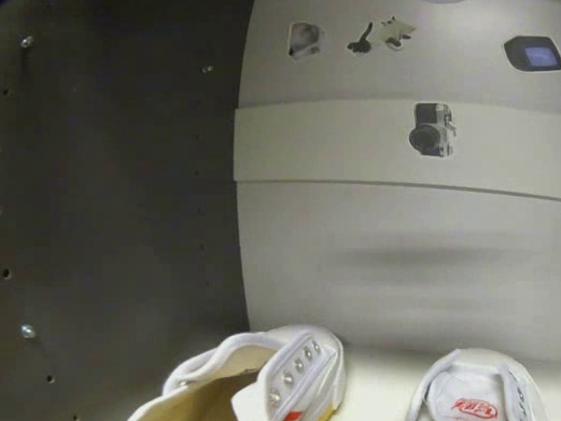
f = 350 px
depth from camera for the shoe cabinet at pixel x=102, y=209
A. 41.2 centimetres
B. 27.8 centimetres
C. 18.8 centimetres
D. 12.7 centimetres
C
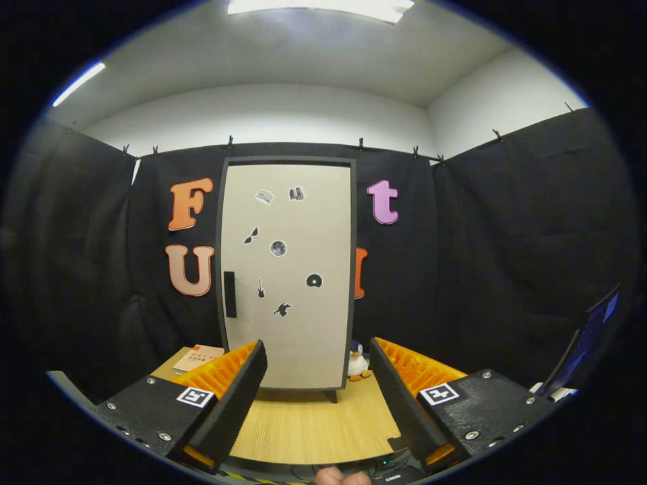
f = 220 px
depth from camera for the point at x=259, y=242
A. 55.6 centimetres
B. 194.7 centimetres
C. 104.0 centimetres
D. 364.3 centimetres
A
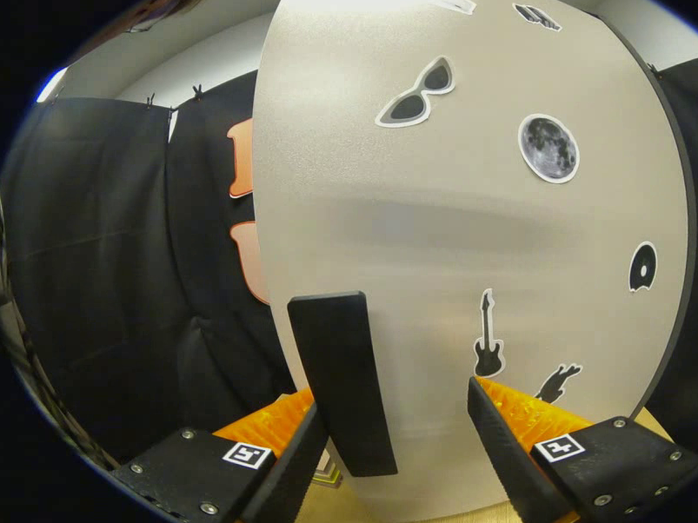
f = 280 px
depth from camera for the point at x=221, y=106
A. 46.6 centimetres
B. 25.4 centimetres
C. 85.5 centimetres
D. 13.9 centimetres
C
